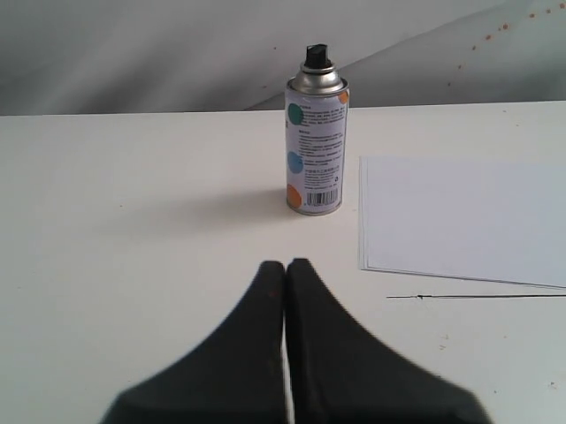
1. Is point (65,97) at a shallower depth than the spray can at pixel (317,146)?
No.
2. Report the depth value at point (424,315). (in cm) Reply in plain English.
Depth: 34.3 cm.
3. Identify the one closer to the camera: point (113,120) or point (92,405). Reply in plain English.
Point (92,405), by the look of it.
4. Give me the depth of point (516,286). (in cm) Reply in plain English.
Around 36.6 cm.
5. What depth does the camera see point (284,39) at? (in cm) Reply in plain English.
Roughly 72.7 cm.
6. Please estimate how far the spray can at pixel (317,146) lies from point (18,18). (in cm) Reply in plain English.
Straight line: 59.3 cm.
7. What's the distance to point (18,18) from the camera position? (in cm) Reply in plain English.
About 70.4 cm.
8. Let me check the distance from point (424,315) to point (516,286). (in cm) Reply in plain English.
8.8 cm
